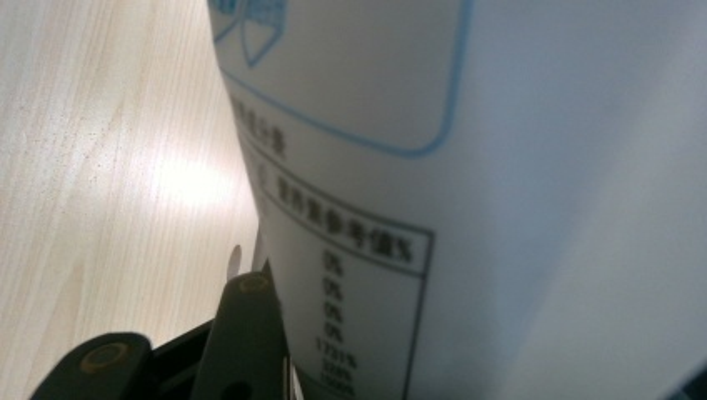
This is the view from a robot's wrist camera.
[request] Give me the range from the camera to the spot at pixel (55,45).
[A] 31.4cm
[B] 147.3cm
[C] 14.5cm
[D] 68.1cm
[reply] C
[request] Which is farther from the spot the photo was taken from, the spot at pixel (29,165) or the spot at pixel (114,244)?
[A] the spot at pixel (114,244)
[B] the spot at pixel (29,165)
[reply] A
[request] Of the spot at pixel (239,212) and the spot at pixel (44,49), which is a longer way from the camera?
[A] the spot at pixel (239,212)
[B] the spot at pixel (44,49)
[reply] A
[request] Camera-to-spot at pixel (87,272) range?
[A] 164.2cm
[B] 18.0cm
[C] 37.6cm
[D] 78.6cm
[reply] B
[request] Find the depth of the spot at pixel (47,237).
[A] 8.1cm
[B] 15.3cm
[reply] B
